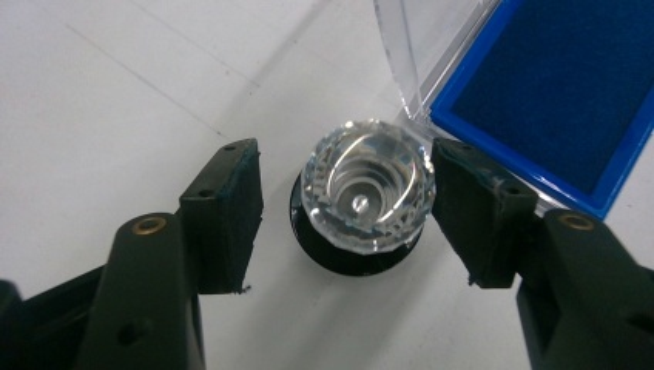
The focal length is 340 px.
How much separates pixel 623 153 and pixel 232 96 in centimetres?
17.4

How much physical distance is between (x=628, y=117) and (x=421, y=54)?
3.62 inches

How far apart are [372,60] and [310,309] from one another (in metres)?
0.120

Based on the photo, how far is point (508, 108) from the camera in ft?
0.469

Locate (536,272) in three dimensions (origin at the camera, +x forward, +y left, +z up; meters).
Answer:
(0.073, -0.046, -0.019)

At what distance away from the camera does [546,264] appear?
0.225 feet

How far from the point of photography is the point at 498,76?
0.145 metres

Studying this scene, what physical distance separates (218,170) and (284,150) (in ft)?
0.230

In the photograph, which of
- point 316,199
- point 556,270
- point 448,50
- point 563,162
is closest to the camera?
point 556,270

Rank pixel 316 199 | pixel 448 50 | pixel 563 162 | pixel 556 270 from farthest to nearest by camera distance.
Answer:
pixel 448 50 > pixel 563 162 > pixel 316 199 > pixel 556 270

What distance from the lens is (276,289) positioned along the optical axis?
0.144 m

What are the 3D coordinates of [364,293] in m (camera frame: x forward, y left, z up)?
(0.143, -0.017, -0.047)

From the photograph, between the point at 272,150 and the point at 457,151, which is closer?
the point at 457,151

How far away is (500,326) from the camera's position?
0.139 metres

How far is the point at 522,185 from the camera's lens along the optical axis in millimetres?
80

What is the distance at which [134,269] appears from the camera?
0.061m

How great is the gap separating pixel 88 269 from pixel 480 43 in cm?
20.0

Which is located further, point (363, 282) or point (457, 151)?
point (363, 282)

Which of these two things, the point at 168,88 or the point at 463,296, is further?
the point at 168,88

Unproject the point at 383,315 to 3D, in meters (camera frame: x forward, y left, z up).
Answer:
(0.141, -0.024, -0.055)

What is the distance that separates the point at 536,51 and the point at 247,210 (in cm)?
14.4

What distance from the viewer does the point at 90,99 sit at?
0.164 meters

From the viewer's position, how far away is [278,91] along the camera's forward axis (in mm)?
162
